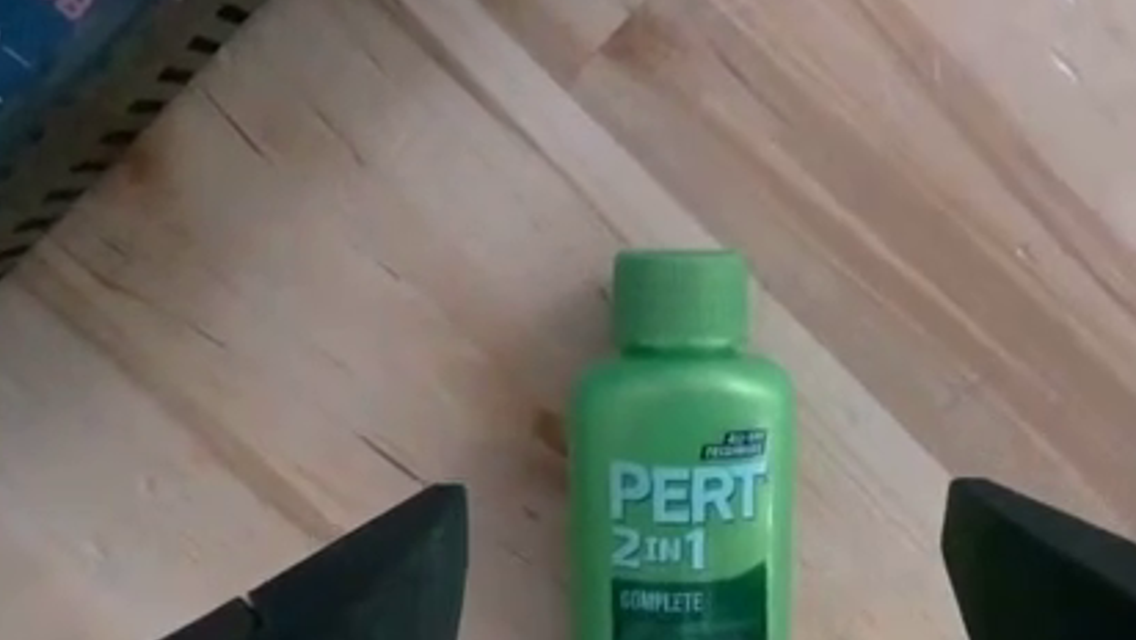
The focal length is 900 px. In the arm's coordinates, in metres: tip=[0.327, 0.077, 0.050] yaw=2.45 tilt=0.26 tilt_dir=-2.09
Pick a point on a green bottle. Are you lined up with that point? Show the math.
Green bottle: pixel (679, 547)
Going straight down, the gripper lands at: (713, 455)
Error right in the picture ≈ -0.005 m
Error up in the picture ≈ -0.014 m
Picture right, in the arm's axes = (cos(yaw), sin(yaw)) = (cos(2.45), sin(2.45)) = (-0.770, 0.638)
Picture up, in the arm's axes = (-sin(yaw), cos(yaw)) = (-0.638, -0.770)
Move = error right · picture right + error up · picture up = -0.005 · (-0.770, 0.638) + (-0.014) · (-0.638, -0.770) = (0.013, 0.008) m
Target = tip + move = (0.327, 0.077) + (0.013, 0.008) = (0.340, 0.085) m
Distance to move = √(0.013² + 0.008²) = 0.015 m
Lined up (within 0.02 m)? 0.015 < 0.02, so yes
